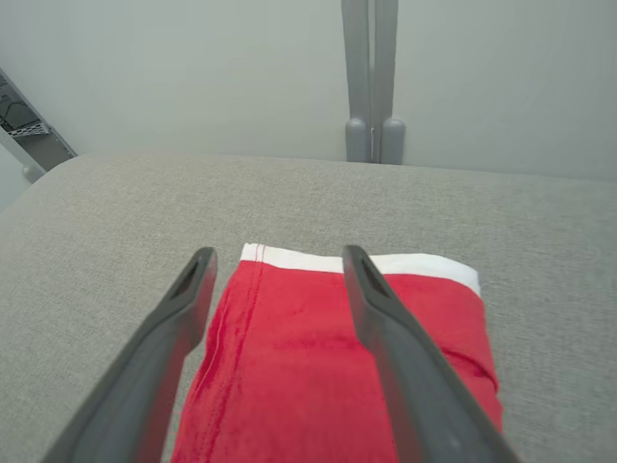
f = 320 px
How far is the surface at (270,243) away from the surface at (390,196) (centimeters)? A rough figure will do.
12
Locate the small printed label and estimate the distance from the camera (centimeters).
Not found.
